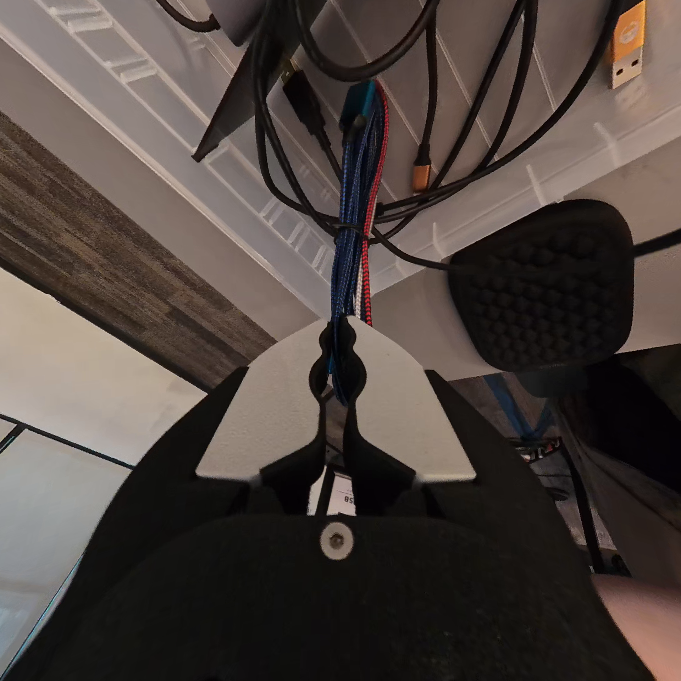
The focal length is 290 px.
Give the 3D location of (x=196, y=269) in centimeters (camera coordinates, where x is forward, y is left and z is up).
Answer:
(34.5, 17.4, 8.5)

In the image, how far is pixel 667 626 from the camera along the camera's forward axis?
26.1 centimetres

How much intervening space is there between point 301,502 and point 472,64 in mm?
246

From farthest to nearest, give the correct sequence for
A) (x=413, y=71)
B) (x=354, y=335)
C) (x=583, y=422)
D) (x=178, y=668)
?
(x=583, y=422) → (x=413, y=71) → (x=354, y=335) → (x=178, y=668)

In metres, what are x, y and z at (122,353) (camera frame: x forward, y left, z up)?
(2.098, 1.598, -0.095)

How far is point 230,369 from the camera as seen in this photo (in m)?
2.15

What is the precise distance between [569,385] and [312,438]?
2.002 feet

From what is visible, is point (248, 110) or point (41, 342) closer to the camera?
point (248, 110)

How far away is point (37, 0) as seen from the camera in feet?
0.41

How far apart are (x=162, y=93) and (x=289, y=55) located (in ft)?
0.24

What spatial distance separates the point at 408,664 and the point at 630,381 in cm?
69.1

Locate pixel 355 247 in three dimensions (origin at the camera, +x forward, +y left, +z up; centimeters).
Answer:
(13.9, -0.7, 4.5)

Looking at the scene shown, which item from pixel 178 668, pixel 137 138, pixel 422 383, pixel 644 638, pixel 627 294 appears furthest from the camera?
pixel 644 638

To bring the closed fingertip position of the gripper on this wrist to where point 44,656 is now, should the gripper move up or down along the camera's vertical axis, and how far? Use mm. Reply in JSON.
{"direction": "down", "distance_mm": 53}

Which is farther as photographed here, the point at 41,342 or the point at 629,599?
the point at 41,342

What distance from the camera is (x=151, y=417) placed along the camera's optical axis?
213.7 cm

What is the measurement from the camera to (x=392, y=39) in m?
0.16

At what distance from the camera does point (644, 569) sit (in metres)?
0.46

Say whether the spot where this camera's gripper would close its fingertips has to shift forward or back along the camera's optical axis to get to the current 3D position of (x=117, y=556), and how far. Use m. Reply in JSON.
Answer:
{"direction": "back", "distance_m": 0.094}

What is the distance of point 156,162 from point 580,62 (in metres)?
0.23

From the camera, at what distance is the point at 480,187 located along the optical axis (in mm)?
196

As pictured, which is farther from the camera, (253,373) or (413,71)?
(413,71)

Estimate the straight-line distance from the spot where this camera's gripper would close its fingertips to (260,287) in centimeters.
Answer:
22.9

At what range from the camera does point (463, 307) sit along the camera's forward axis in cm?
27.3

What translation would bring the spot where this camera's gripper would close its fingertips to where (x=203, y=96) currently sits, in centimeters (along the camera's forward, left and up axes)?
(3.1, 8.3, 14.2)

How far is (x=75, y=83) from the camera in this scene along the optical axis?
0.418ft

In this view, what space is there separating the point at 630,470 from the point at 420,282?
0.53 metres
